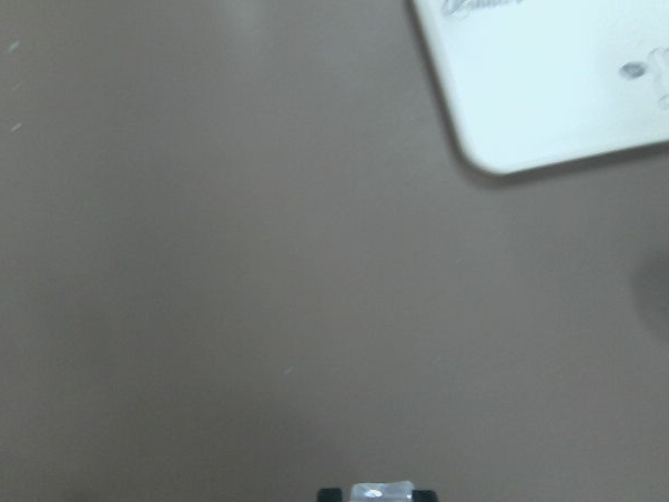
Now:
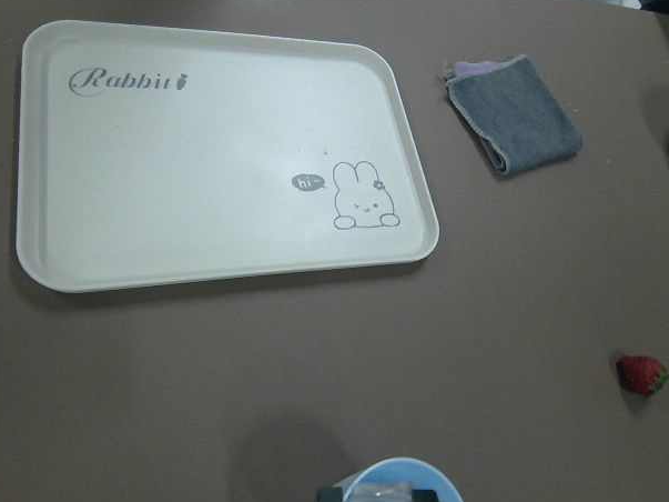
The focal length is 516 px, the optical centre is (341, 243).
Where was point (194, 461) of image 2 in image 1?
[610, 285]
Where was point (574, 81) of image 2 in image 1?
out of view
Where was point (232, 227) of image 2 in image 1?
[589, 113]
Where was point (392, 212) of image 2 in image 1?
out of view
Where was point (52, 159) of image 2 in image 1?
[454, 74]
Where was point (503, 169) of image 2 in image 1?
out of view
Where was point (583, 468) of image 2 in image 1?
out of view
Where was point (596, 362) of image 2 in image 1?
out of view
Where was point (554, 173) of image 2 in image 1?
out of view
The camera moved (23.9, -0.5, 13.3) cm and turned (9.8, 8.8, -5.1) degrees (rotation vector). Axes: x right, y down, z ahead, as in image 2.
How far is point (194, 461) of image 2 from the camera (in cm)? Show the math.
Same point in image 1: (610, 285)
Lens distortion: small
With the camera's turn undone = (610, 285) rotated by (-9.8, -8.8, 5.1) degrees = (514, 390)
Shift in x = 514 - 194 = 320 px
Pixels from centre = 514 - 341 = 173 px
Depth = (focal length × move right - pixels from centre × move ahead) / shift = (516 × 23.9 - 173 × 13.3) / 320 = (12332.4 - 2300.9) / 320 = 10031.5 / 320 = 31.3 cm
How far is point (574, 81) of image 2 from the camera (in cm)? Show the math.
Same point in image 1: out of view, so can't triangulate
Depth ≈ 60.3 cm
